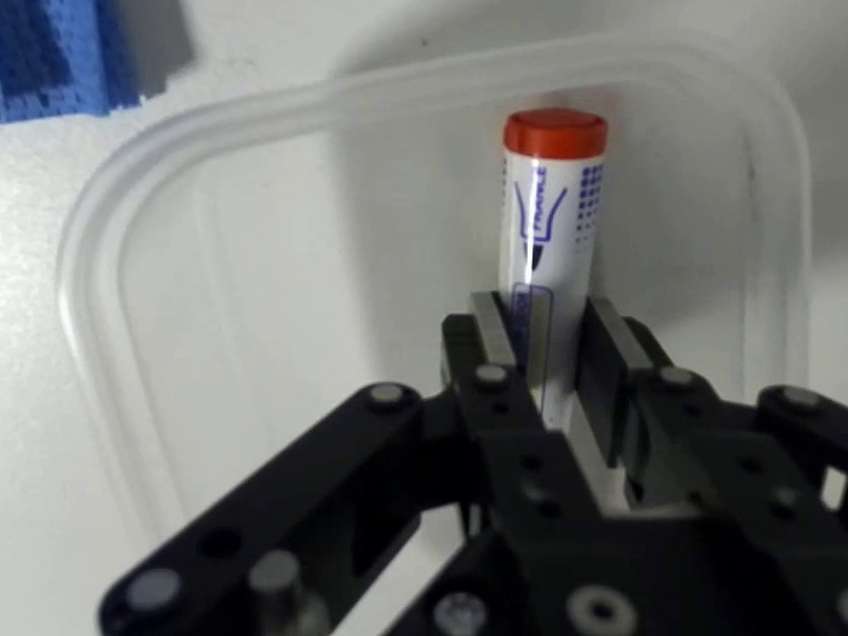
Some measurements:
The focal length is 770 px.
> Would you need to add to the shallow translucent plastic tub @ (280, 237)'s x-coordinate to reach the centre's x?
yes
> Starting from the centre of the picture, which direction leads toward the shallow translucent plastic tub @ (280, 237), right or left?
left
